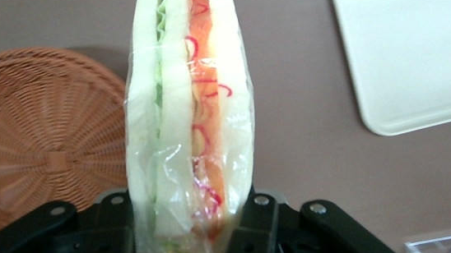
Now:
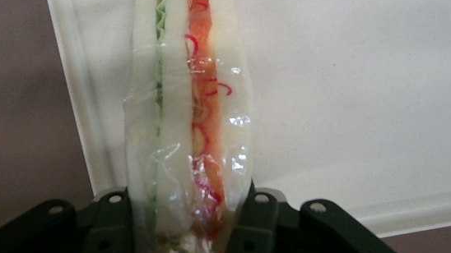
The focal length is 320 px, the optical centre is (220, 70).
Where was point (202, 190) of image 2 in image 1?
moved
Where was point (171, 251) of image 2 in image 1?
moved
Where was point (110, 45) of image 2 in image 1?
[359, 2]
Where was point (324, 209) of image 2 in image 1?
on the gripper
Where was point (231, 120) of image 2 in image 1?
moved
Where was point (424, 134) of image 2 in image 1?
out of view
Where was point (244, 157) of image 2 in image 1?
moved
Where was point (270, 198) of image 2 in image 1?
on the gripper
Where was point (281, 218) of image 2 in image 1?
on the gripper
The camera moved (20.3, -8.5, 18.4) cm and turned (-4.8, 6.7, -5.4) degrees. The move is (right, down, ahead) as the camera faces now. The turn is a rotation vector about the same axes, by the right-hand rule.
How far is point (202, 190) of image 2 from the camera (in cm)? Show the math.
Same point in image 1: it moved, so can't triangulate
Estimated depth ≈ 10.7 cm
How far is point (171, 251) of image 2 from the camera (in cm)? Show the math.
Same point in image 1: it moved, so can't triangulate
Estimated depth ≈ 10.1 cm
